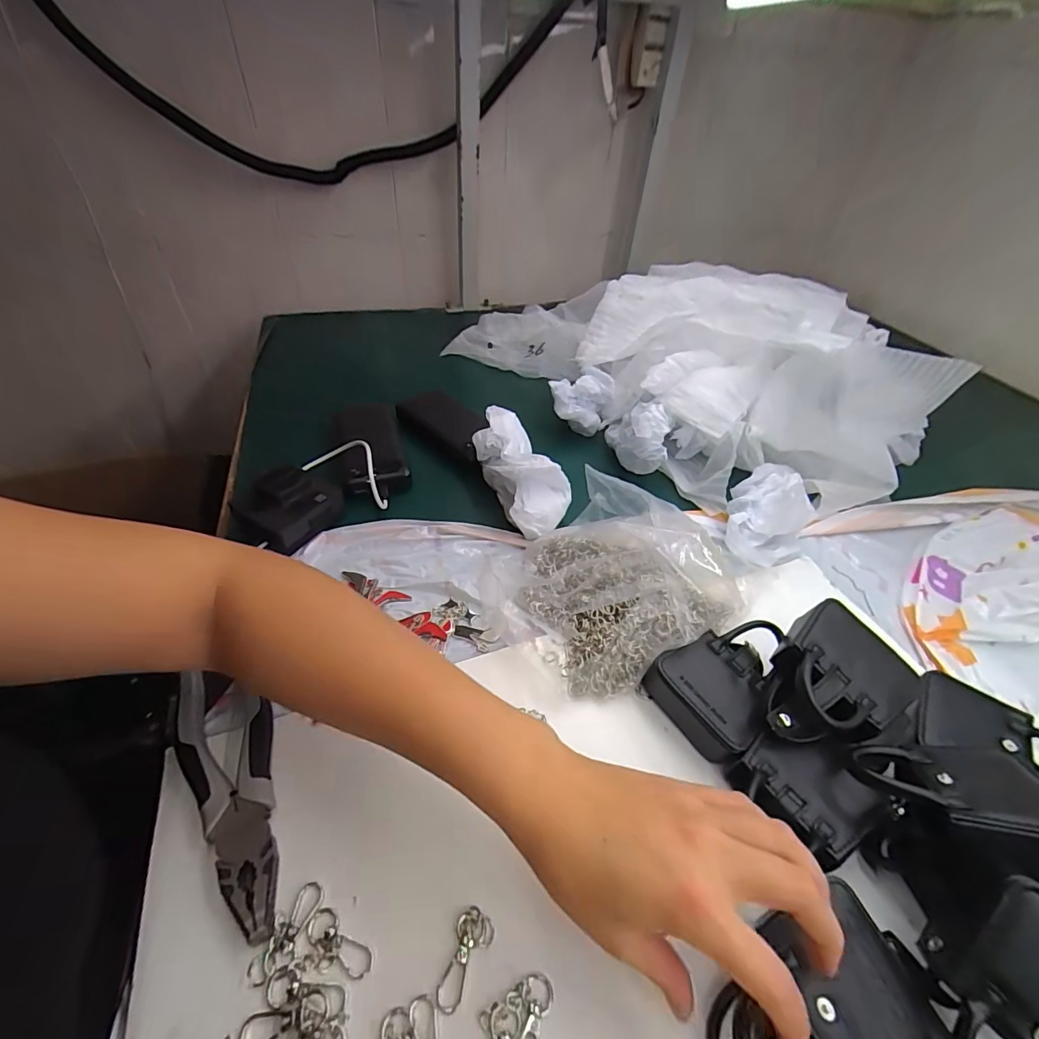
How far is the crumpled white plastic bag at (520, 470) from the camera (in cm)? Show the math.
Endpoints: (485, 410), (556, 528)
True size ≈ 14.1 cm
Size in pixels = √((556 - 485)² + (528 - 410)²) = 138 px
Focal length ≈ 470 px
Distance = focal length · true size / size in pixels = 470 · 14.1 / 138 = 48.0 cm
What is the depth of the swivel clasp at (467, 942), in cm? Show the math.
Endpoints: (477, 906), (444, 1015)
True size ≈ 6.0 cm
Size in pixels = √((477 - 444)² + (1015 - 906)²) = 114 px
Distance = focal length · true size / size in pixels = 470 · 6.0 / 114 = 24.7 cm
